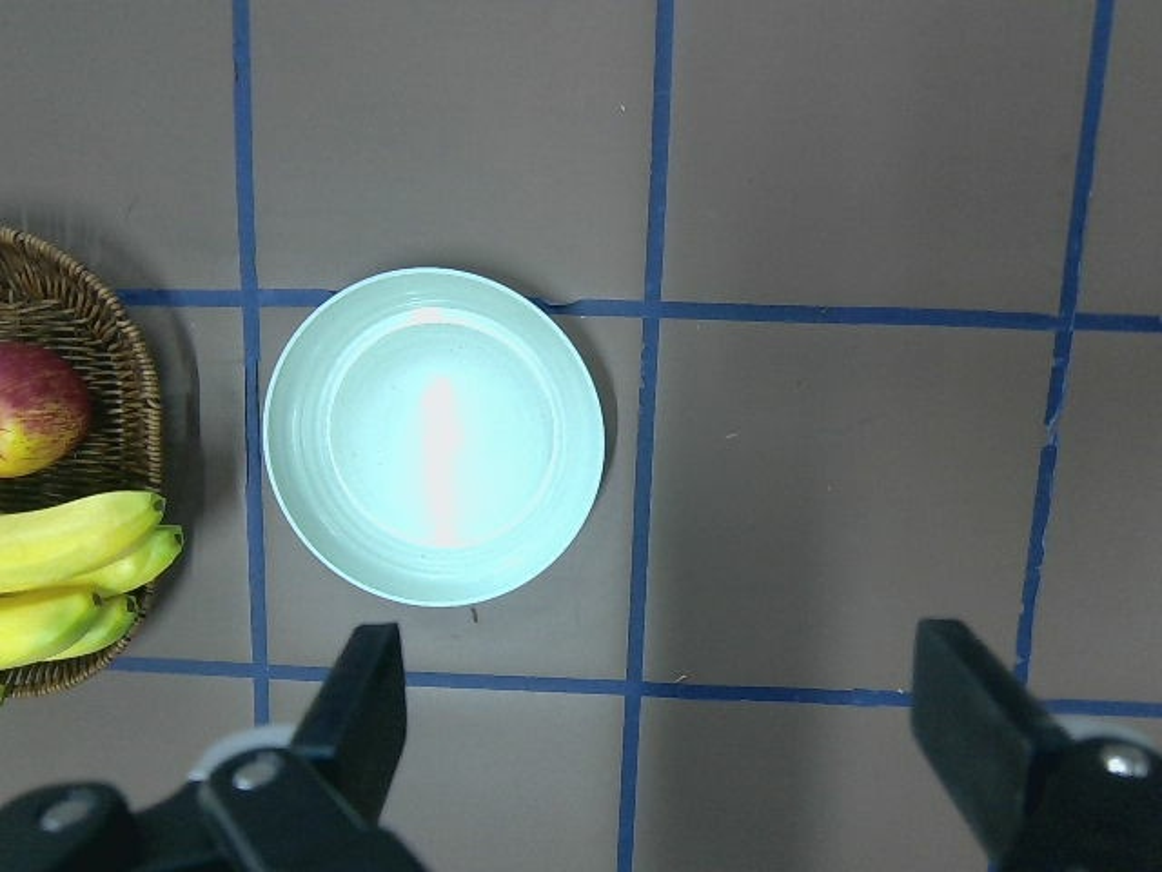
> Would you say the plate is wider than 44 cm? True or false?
False.
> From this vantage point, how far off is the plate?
51.0 cm.
